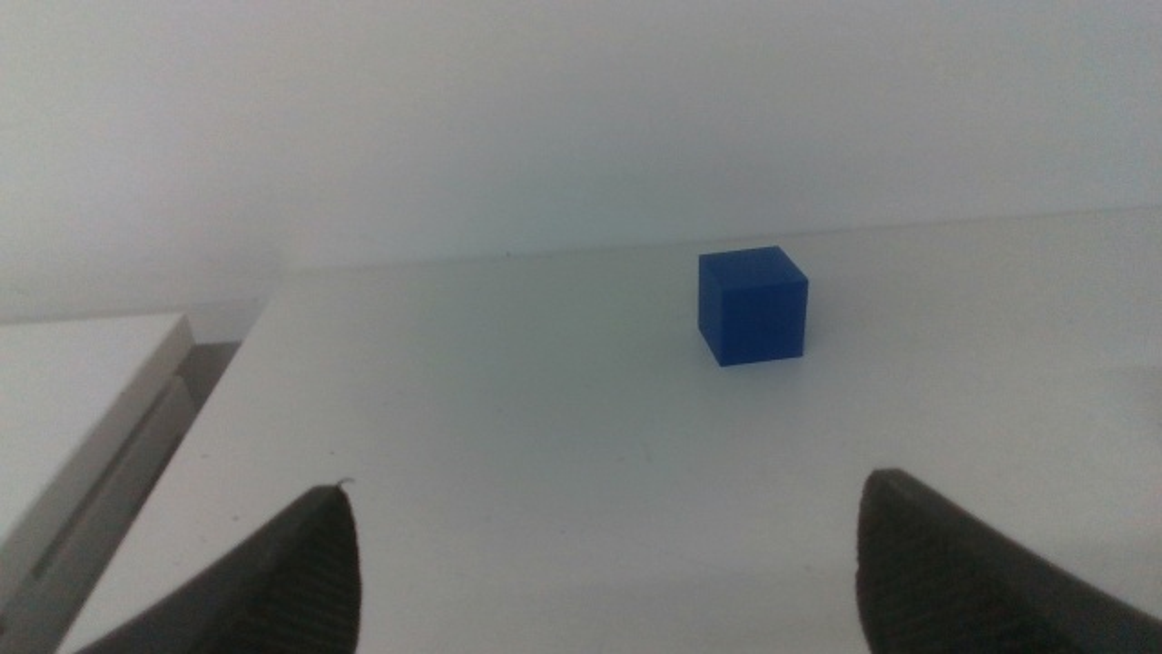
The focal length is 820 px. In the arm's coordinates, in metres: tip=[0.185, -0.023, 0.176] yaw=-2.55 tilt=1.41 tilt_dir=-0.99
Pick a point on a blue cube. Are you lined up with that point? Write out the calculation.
Blue cube: at (752, 282)
Going straight down, the gripper lands: below the image
Error right in the image ≈ 0.093 m
Error up in the image ≈ 0.317 m
Image right, in the arm's axes = (cos(yaw), sin(yaw)) = (cos(-2.55), sin(-2.55)) = (-0.830, -0.558)
Image up, in the arm's axes = (-sin(yaw), cos(yaw)) = (0.558, -0.830)
Move = error right · image right + error up · image up = 0.093 · (-0.830, -0.558) + 0.317 · (0.558, -0.830) = (0.100, -0.315) m
Goal = tip + move = (0.185, -0.023) + (0.100, -0.315) = (0.285, -0.338) m
Length of the move = √(0.100² + (-0.315)²) = 0.330 m
Lined up (within 0.02 m)? 0.330 ≥ 0.02, so no
